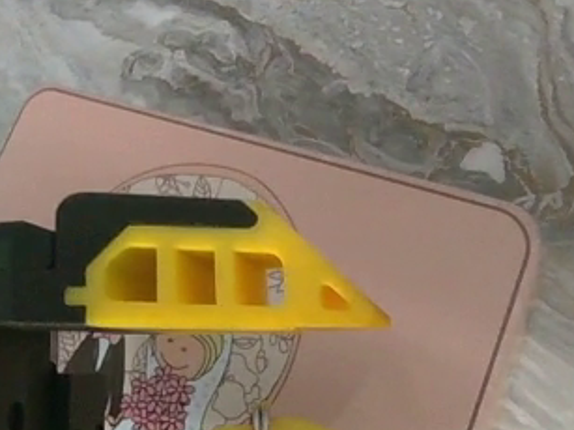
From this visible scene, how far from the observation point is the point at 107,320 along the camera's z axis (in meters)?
0.136

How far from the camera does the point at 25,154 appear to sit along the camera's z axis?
1.101ft

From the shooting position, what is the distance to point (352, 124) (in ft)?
1.249

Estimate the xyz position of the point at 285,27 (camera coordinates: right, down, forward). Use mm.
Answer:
(-1, -107, 413)

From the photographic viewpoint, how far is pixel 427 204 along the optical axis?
0.868ft

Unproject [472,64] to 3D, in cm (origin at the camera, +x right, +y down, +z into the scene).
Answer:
(9.3, -7.6, 36.9)

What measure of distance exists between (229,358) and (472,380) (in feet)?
0.285

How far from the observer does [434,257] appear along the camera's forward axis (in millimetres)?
258

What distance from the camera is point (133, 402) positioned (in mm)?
280

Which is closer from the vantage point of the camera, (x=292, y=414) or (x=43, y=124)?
(x=292, y=414)

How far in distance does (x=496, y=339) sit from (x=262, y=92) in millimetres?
211

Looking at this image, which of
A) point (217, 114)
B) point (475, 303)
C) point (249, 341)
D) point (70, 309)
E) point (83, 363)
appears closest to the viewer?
point (70, 309)

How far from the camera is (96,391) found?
0.617 feet

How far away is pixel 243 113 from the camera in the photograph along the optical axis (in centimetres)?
40.5

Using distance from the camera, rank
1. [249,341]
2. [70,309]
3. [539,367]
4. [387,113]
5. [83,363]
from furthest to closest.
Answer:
[387,113], [539,367], [83,363], [249,341], [70,309]

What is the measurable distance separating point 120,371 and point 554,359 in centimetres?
18.1

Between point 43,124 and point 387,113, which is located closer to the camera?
point 43,124

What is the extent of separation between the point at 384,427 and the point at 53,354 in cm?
11.9

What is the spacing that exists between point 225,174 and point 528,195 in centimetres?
14.3

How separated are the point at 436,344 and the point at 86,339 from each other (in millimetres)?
139

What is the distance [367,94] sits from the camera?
0.383 metres

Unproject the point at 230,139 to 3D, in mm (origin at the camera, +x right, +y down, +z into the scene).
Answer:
(-23, -31, 300)
